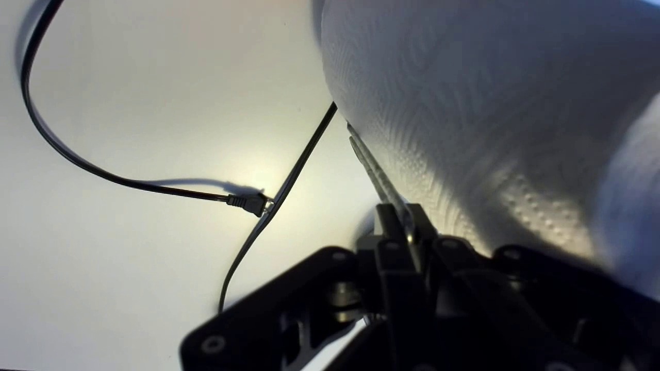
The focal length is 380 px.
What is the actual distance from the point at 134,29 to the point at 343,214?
0.946 feet

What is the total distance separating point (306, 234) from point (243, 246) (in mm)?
76

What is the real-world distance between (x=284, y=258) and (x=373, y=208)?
12.7 cm

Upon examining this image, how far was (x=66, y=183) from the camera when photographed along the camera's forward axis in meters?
0.372

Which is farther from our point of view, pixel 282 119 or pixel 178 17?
pixel 282 119

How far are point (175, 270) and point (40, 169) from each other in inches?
6.57

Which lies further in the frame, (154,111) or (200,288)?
(200,288)

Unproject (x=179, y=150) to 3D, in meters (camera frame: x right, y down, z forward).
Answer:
(-0.156, -0.038, 0.388)

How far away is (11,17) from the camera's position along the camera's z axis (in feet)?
1.031

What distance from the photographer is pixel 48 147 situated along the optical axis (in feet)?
1.169

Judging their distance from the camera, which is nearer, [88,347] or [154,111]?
[154,111]

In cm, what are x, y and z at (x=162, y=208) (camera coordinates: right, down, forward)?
(-18.2, 2.3, 40.5)

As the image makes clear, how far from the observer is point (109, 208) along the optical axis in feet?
1.284

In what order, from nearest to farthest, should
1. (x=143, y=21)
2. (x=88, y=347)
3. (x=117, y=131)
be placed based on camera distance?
(x=143, y=21) < (x=117, y=131) < (x=88, y=347)

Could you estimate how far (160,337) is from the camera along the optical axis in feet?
1.527

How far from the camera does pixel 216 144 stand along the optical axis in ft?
1.297

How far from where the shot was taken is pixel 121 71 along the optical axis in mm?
349

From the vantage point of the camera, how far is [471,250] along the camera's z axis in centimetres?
12.6

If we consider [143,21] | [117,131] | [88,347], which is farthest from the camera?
[88,347]

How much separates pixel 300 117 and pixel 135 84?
0.527ft

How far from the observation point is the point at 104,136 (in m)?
0.365

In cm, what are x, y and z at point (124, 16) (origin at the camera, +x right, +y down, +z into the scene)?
(-18.3, -15.1, 33.4)

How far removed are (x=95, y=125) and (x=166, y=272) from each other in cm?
17.7
